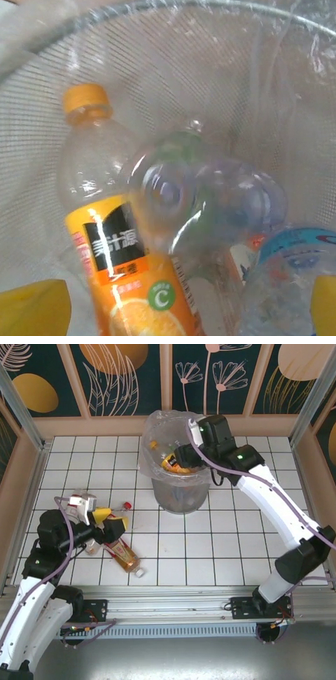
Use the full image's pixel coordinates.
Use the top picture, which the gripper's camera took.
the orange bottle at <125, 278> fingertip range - 9 centimetres
